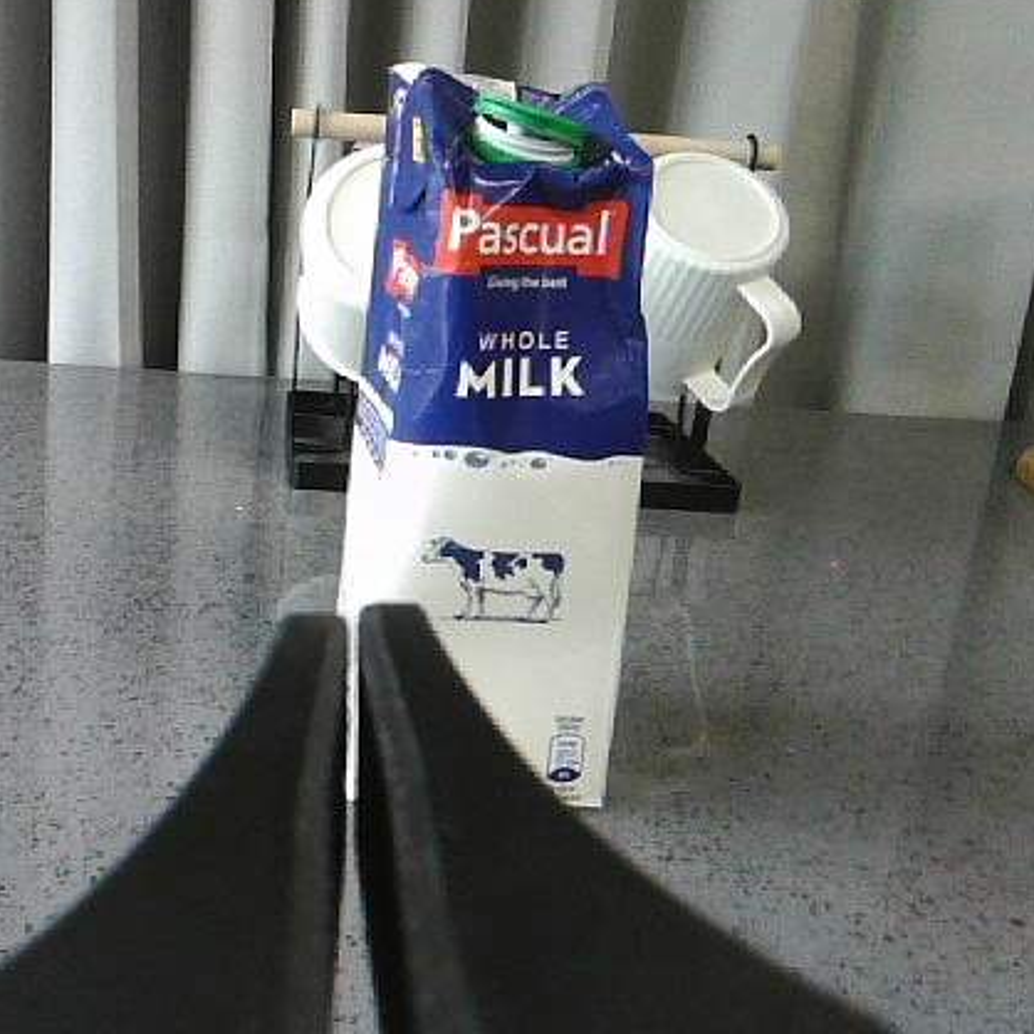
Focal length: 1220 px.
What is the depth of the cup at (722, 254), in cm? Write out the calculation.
Actual span ≈ 11.8 cm
Opposite edges: (722, 159), (722, 409)
Span in pixels = 409 − 159 = 250 px
Distance from the camera = focal length × actual span / span in pixels = 1220 × 11.8 / 250 = 57.6 cm
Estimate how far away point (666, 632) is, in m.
0.47
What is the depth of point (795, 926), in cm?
31.0
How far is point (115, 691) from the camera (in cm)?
39.0
